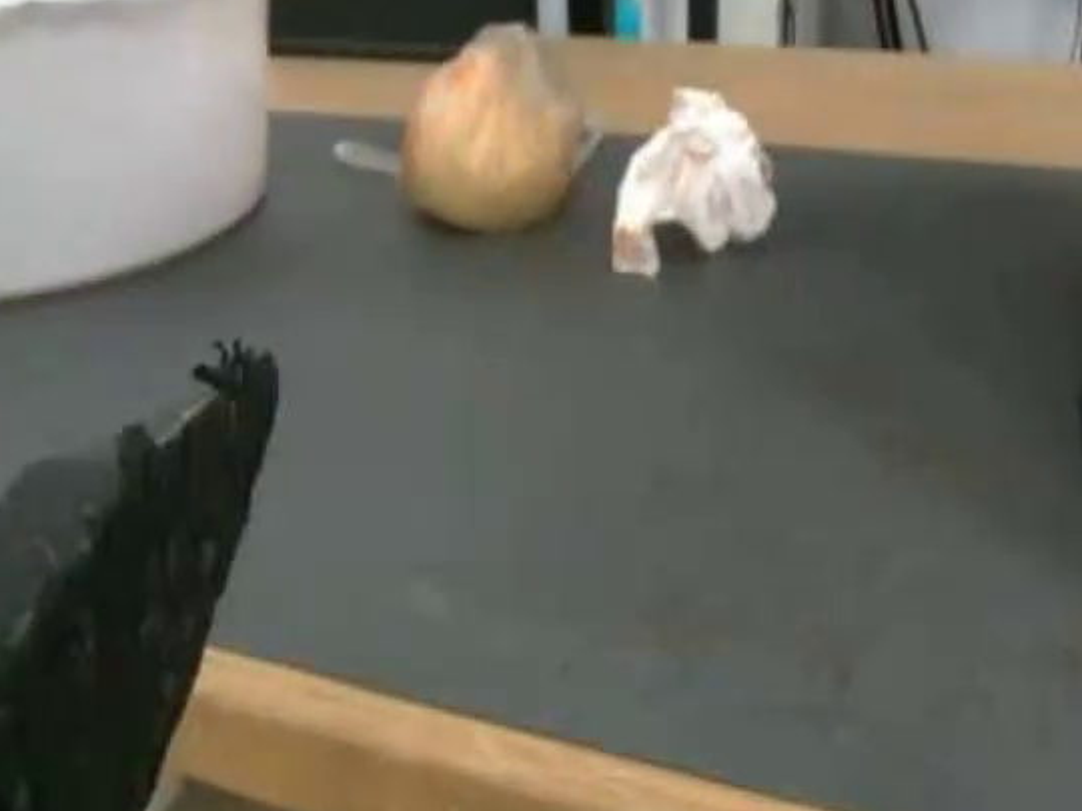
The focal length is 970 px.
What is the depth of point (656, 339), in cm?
37.3
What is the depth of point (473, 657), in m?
0.248
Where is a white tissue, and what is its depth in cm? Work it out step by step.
Position in the image: (700, 171)
Endpoints: (624, 176), (773, 195)
Size in the image = √((773 − 624)² + (195 − 176)²) = 150 px
True size ≈ 6.7 cm
Depth = focal length × true size ÷ size in the image = 970 × 6.7 ÷ 150 = 43.3 cm
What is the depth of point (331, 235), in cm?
46.1
